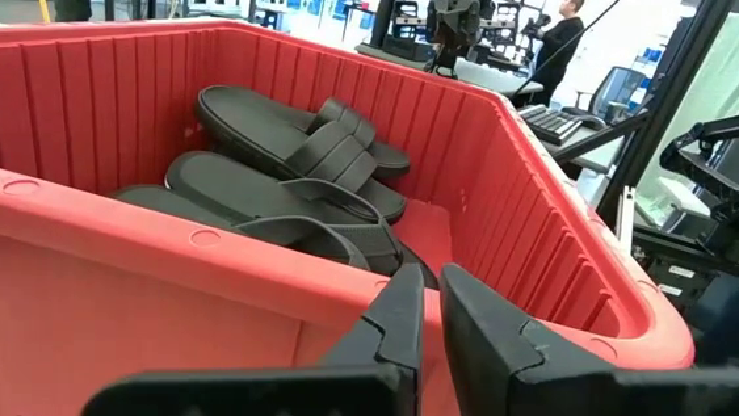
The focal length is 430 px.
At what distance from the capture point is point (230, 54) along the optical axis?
2.038 ft

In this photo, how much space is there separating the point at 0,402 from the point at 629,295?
28.5 cm

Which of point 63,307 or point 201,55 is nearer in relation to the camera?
point 63,307

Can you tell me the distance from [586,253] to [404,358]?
0.637 feet

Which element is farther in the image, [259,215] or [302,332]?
[259,215]

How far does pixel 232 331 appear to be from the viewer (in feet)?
0.525

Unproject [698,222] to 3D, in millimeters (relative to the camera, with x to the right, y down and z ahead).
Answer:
(1113, 49, 1366)

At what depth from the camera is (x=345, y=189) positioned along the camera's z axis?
0.478 m

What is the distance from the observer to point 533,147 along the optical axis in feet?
1.251

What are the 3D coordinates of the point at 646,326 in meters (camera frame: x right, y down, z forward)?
(0.110, 0.047, 0.162)

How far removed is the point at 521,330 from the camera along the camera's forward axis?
69 mm

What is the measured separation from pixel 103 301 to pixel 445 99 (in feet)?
1.788

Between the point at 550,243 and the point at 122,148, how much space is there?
16.81 inches

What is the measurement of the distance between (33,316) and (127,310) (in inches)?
1.68

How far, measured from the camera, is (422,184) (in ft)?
2.247

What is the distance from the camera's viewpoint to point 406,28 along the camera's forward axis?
1.288 meters

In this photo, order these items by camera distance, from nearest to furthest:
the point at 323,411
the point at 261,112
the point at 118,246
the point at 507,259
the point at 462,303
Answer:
the point at 323,411 < the point at 462,303 < the point at 118,246 < the point at 507,259 < the point at 261,112

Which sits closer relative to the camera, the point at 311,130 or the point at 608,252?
the point at 608,252

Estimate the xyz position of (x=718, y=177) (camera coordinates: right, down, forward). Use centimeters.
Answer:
(62.3, -5.4, 71.8)

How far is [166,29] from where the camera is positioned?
479 mm

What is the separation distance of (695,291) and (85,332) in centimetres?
98.2

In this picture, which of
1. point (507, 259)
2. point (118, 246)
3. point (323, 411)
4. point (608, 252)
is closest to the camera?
point (323, 411)

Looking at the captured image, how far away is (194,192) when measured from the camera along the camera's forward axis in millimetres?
386
